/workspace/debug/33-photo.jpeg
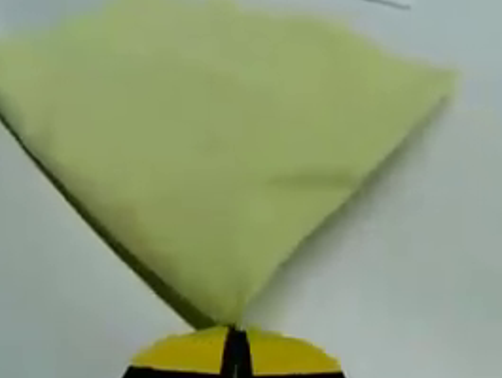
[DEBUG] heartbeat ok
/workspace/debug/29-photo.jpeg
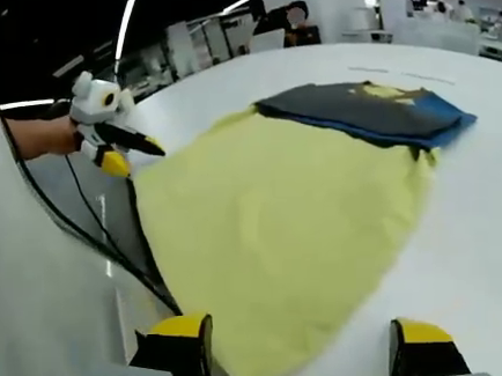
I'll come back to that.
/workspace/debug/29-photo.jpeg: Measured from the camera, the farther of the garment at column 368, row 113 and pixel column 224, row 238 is the garment at column 368, row 113.
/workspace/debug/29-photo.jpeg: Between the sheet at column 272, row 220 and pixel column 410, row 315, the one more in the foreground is pixel column 410, row 315.
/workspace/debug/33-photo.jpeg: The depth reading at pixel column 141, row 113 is 8.5 inches.
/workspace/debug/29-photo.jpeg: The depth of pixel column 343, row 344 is 3.9 inches.
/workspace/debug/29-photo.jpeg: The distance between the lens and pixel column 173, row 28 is 178.2 inches.
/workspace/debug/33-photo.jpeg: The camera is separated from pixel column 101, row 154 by 7.6 inches.
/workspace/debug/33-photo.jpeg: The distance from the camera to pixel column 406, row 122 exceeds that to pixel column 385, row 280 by 2.3 inches.
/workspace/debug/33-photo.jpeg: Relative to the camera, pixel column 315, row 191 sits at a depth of 6.3 inches.
